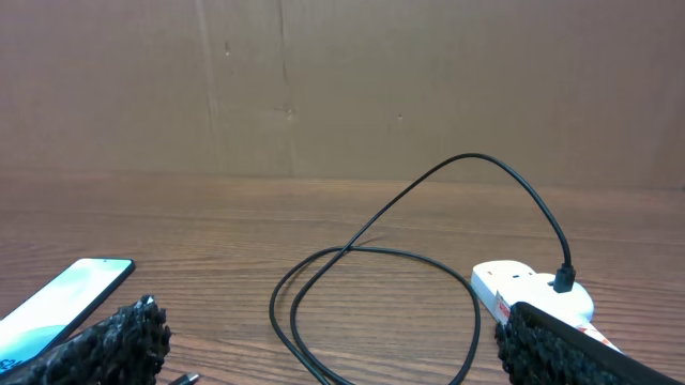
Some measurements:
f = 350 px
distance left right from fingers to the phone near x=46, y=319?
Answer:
left 28.4 cm
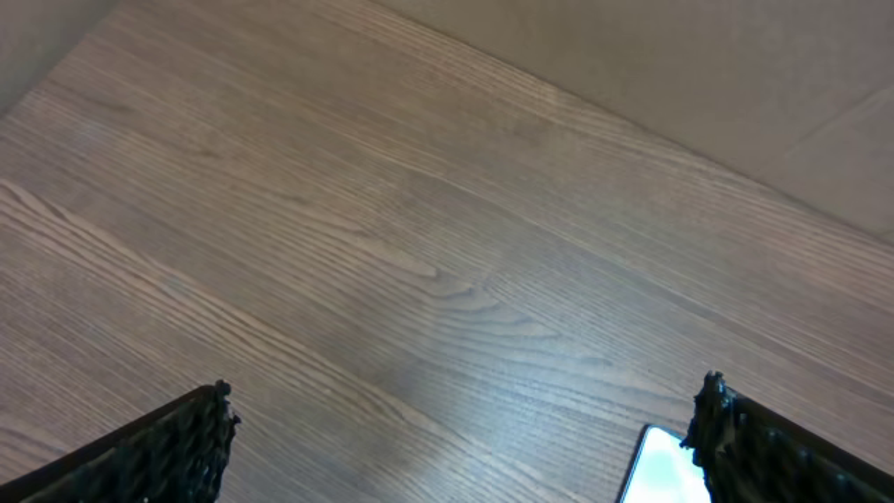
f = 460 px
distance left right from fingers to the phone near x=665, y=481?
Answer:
right 19.0 cm
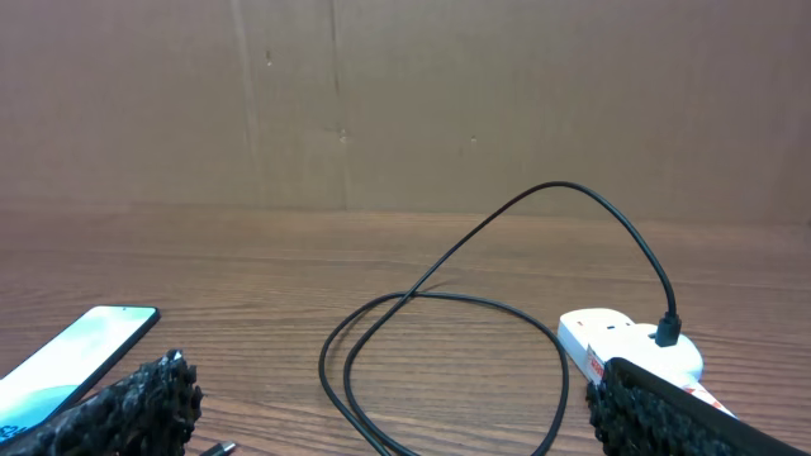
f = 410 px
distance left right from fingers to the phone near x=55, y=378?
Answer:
left 28.4 cm
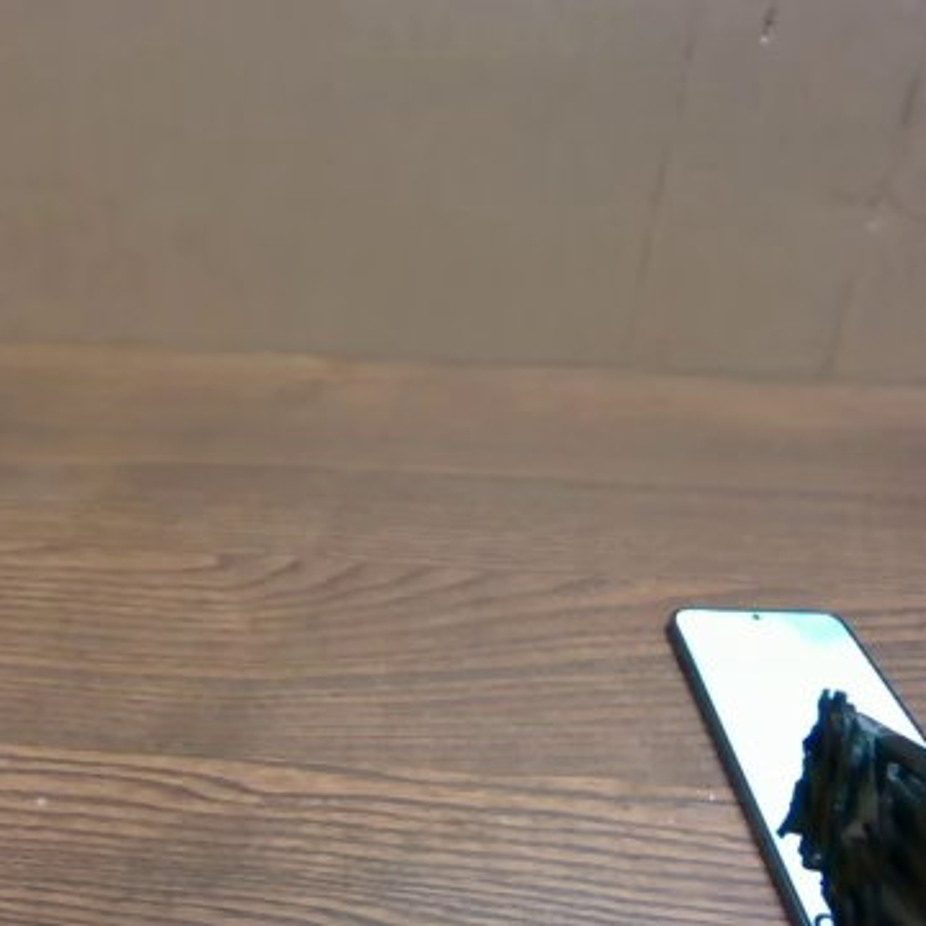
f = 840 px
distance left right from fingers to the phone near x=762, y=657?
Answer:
right 17.0 cm
